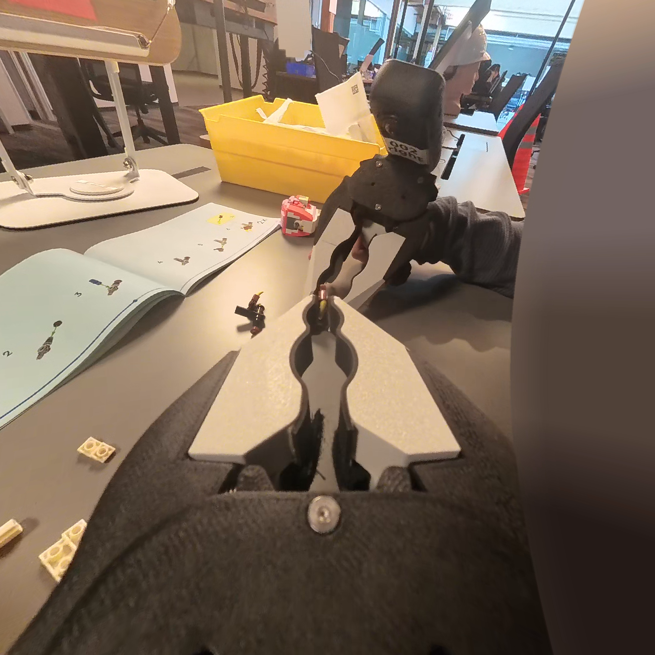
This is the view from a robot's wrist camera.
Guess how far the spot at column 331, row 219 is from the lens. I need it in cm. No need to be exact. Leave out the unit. 25
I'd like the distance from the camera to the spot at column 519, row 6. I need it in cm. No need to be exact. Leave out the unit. 415
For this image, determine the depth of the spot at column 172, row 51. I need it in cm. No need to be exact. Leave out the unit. 37
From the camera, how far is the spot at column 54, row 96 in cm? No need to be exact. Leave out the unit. 198
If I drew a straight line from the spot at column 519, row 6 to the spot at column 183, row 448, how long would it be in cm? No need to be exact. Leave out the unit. 701
